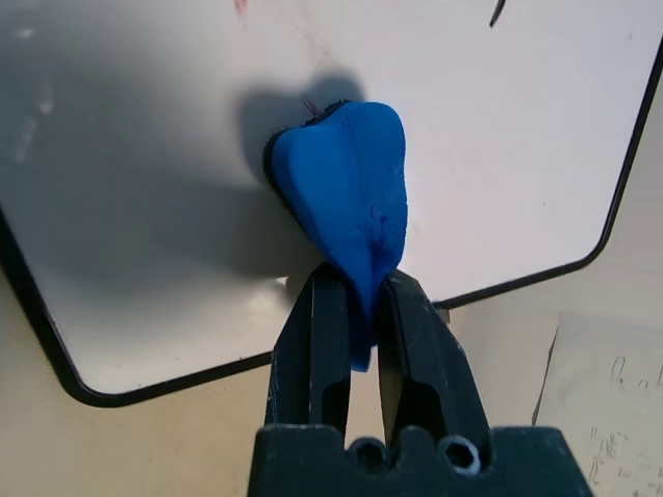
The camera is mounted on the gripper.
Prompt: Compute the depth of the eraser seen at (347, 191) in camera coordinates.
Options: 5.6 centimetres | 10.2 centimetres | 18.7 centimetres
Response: 10.2 centimetres

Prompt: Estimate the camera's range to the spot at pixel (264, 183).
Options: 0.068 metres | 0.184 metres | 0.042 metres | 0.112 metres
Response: 0.112 metres

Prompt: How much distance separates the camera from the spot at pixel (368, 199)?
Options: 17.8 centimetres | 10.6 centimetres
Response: 10.6 centimetres

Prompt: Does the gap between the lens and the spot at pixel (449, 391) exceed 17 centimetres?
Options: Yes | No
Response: No

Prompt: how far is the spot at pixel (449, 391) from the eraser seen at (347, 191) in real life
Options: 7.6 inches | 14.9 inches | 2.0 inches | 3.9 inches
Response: 2.0 inches

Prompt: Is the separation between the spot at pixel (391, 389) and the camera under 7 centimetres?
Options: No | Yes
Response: No

